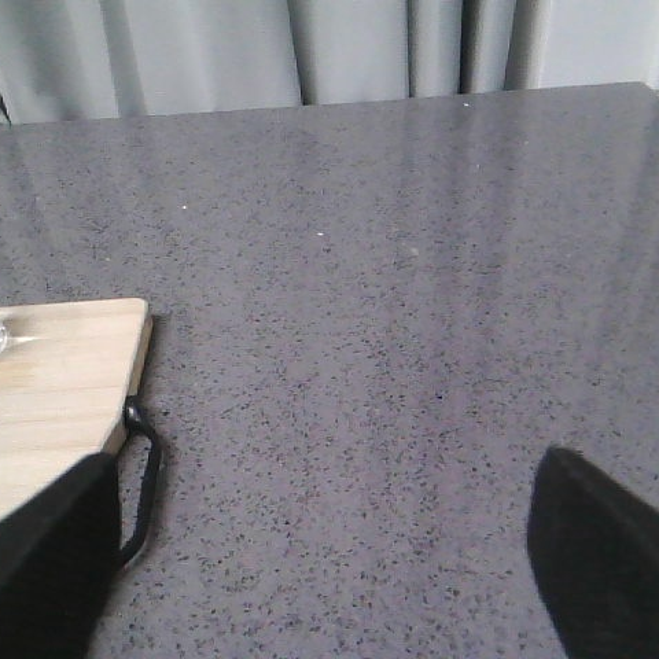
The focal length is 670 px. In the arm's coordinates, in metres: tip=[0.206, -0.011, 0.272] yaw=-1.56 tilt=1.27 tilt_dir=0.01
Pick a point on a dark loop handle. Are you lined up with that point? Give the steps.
Dark loop handle: at (136, 424)
Going straight down, the gripper lands: below the picture
Gap right in the picture ≈ -0.102 m
Gap up in the picture ≈ 0.163 m
Picture right, in the arm's axes = (cos(yaw), sin(yaw)) = (cos(-1.56), sin(-1.56)) = (0.011, -1.000)
Picture up, in the arm's axes = (-sin(yaw), cos(yaw)) = (1.000, 0.011)
Move = gap right × picture right + gap up × picture up = -0.102 × (0.011, -1.000) + 0.163 × (1.000, 0.011) = (0.162, 0.104) m
New position = tip + move = (0.206, -0.011) + (0.162, 0.104) = (0.368, 0.093) m
Distance to move = √(0.162² + 0.104²) = 0.193 m
Lined up (within 0.02 m)? 0.193 ≥ 0.02, so no
